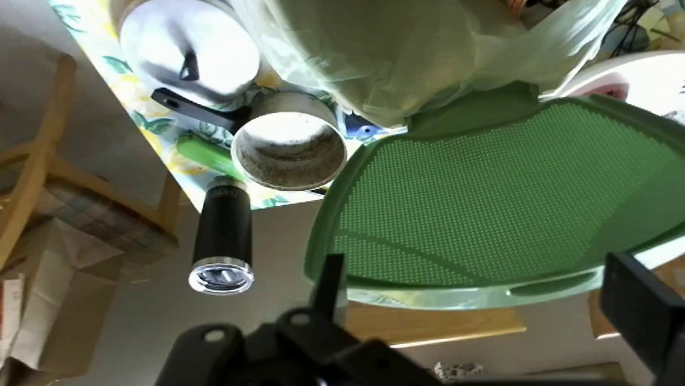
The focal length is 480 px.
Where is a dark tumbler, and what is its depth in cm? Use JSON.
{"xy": [224, 228], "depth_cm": 73.8}
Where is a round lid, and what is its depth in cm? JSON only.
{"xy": [221, 51], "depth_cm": 57.9}
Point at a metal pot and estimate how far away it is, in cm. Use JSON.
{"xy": [287, 175], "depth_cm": 77.4}
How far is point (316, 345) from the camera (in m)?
0.105
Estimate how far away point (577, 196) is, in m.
0.325
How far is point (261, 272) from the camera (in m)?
1.748
